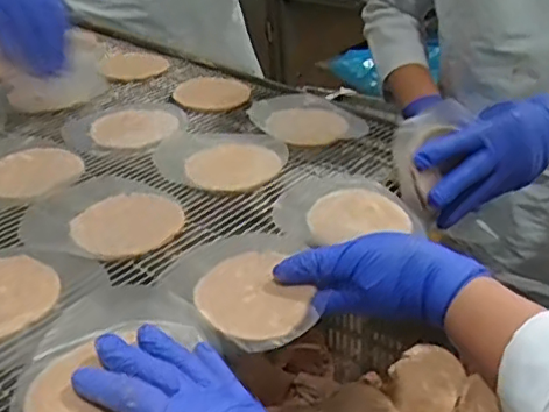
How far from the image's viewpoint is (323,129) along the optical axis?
674 mm

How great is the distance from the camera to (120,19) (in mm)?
1016

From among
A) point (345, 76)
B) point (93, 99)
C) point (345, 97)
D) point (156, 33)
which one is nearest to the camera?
point (93, 99)

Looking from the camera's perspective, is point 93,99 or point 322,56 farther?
point 322,56

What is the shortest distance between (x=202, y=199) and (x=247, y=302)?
141mm

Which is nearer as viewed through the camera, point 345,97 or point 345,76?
point 345,97

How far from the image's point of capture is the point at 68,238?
50.9 cm

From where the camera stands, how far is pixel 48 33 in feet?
2.258

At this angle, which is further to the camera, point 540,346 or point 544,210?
point 544,210

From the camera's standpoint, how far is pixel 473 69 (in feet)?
2.781

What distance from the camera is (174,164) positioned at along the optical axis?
0.603 metres

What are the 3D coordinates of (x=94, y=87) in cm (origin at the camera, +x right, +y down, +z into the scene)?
(-20.0, -13.2, 75.2)

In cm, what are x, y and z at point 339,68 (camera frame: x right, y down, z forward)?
(19.9, -42.1, 204.0)

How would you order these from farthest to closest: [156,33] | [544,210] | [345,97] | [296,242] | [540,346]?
[345,97]
[156,33]
[544,210]
[296,242]
[540,346]

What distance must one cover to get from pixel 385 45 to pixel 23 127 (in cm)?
50.6

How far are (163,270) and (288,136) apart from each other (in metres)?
0.219

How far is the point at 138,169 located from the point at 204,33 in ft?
1.775

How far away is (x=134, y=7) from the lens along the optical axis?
3.315 ft

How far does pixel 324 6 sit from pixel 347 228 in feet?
5.335

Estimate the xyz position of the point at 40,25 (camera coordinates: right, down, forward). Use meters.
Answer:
(-0.237, -0.183, 0.683)

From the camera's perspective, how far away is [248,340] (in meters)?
0.422

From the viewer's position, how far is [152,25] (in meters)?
1.027

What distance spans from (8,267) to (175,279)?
11.7 cm
